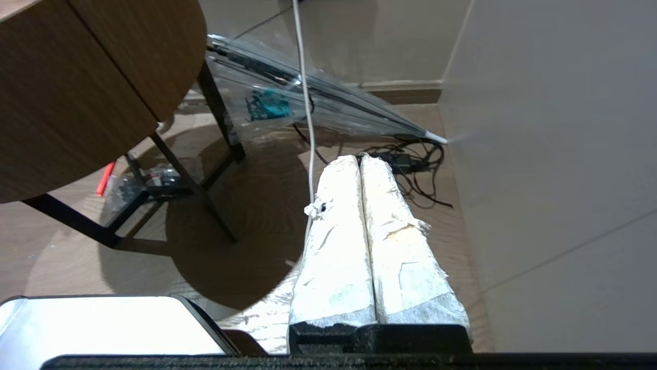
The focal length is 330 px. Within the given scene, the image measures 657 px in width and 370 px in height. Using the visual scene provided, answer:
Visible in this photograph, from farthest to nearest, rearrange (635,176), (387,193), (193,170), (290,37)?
(193,170) → (290,37) → (635,176) → (387,193)

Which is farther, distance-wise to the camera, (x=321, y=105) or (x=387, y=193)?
(x=321, y=105)

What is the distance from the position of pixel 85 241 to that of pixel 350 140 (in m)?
0.69

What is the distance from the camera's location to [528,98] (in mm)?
415

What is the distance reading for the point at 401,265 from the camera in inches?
2.91

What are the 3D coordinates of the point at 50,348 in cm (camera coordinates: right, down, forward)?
(-35.8, 21.0, 42.2)

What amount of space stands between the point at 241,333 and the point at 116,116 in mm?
530

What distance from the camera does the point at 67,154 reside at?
308 millimetres

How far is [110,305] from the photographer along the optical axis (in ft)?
1.47

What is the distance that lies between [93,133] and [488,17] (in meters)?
0.57

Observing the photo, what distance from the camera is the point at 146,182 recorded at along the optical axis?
31.62 inches

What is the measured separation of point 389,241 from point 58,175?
367 mm

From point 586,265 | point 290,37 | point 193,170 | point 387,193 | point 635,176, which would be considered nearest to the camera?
point 387,193

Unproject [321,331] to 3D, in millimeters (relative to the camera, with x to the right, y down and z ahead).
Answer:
(-1, 29, 65)

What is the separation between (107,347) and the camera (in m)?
0.43

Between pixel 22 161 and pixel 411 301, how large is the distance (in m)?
0.36

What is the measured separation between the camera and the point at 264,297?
720mm

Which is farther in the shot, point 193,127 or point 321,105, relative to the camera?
point 193,127

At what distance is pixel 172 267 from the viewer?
753 mm

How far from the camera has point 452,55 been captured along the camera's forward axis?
2.386 ft

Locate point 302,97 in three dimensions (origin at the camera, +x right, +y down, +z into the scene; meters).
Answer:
(-0.059, -0.197, 0.748)

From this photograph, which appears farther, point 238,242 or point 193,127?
point 193,127

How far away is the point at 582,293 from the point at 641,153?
0.553 ft
